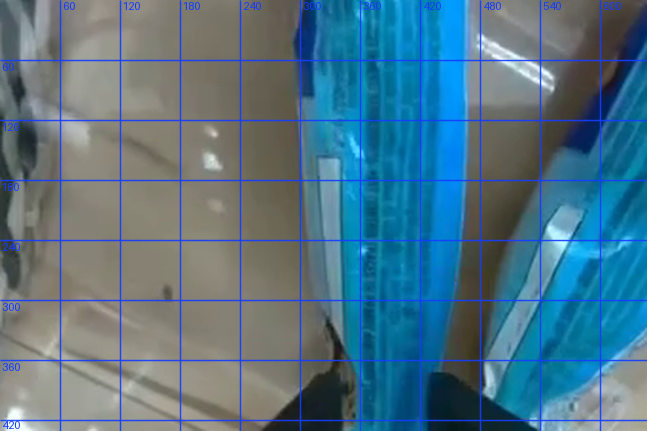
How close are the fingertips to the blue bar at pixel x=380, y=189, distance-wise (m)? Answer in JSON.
{"answer_m": 0.039}

